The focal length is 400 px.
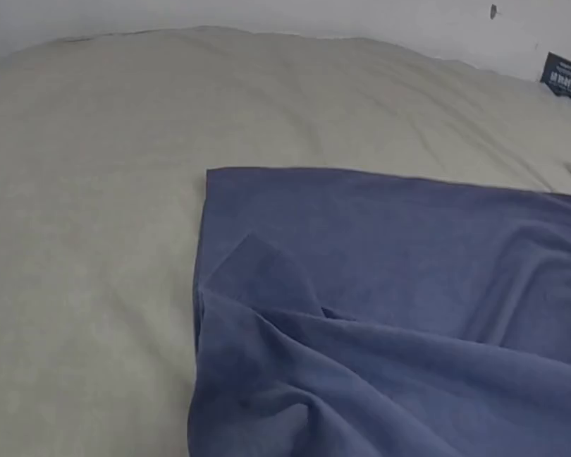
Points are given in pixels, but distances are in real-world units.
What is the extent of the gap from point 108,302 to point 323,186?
7.58 inches

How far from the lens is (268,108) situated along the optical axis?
1.588 feet

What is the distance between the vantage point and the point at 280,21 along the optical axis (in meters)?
1.020

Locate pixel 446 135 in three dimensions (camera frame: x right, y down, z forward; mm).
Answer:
(199, -125, 482)

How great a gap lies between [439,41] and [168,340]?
1.157 meters

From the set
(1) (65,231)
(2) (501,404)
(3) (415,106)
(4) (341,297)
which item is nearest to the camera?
(2) (501,404)

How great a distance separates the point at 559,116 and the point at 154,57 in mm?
822

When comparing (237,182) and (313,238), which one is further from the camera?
(237,182)

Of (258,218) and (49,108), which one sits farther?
(49,108)

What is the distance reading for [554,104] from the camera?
839mm

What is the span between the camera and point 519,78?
42.98 inches

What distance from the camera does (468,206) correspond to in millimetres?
340

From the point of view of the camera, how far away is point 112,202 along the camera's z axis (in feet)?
1.022

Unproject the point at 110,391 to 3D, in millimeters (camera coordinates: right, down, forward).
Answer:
(-91, 80, 181)

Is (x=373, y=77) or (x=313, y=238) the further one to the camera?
(x=373, y=77)

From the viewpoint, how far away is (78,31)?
0.991m

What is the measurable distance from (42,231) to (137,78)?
385 millimetres

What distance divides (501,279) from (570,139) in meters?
0.542

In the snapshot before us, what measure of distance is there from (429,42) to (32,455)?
123.7 cm

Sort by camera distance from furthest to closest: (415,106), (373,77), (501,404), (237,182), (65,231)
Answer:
1. (373,77)
2. (415,106)
3. (237,182)
4. (65,231)
5. (501,404)

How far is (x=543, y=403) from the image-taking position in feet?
0.597

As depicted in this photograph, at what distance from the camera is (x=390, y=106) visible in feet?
1.772

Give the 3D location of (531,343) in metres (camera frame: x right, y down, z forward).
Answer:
(0.161, 0.063, 0.223)
